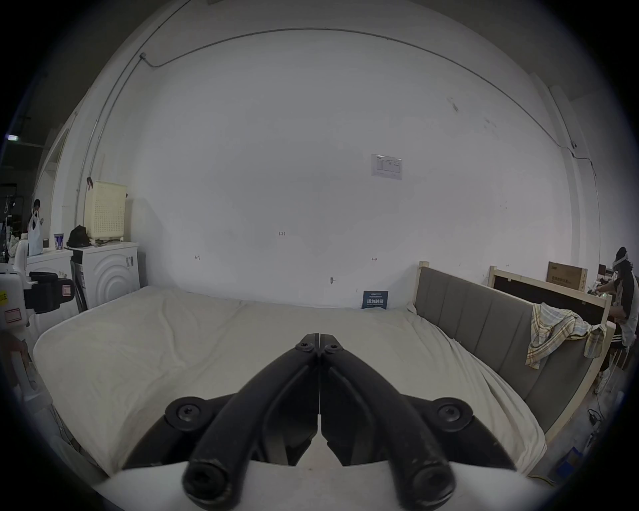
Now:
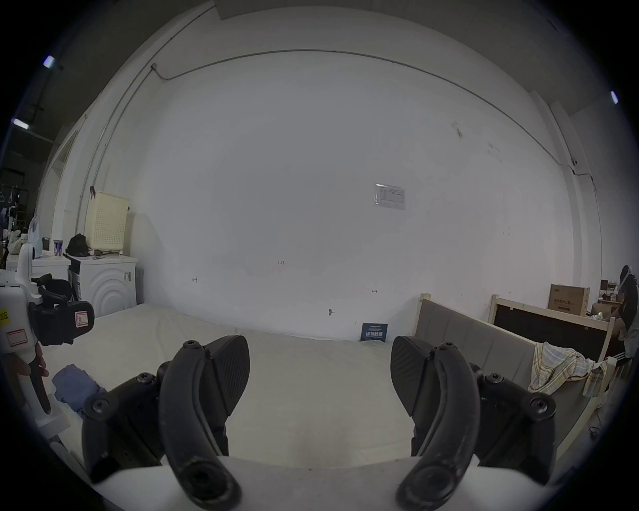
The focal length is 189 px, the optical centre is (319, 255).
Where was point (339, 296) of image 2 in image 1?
[339, 264]
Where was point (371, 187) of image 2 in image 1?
[368, 158]
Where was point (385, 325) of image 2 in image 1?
[386, 293]
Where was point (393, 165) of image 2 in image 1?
[389, 137]
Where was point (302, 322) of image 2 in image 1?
[305, 292]
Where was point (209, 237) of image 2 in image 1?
[210, 213]
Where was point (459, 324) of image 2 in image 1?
[457, 287]
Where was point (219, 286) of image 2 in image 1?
[222, 261]
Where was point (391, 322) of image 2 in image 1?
[392, 289]
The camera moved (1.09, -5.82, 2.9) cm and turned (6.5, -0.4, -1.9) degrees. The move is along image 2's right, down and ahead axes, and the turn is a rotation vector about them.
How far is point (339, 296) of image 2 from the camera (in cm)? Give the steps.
Match in image 1: (339, 264)
Lens distortion: small
Without the rotation = (339, 264) rotated by (-6.5, 0.4, 1.9) degrees = (340, 286)
Shift in y = 286 − 296 = -10 px
Pixels from centre = 286 − 255 = 31 px
Depth = (focal length × move down − pixels from centre × move ahead) / shift = (189 × (-5.82) − 31 × 2.9) / (-10) = (-1099.98 − 89.9) / (-10) = -1189.88 / (-10) = 119.0 cm
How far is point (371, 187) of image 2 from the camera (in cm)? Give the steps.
Match in image 1: (368, 158)
Lens distortion: too large to triangulate
Estimated depth ≈ 118.5 cm
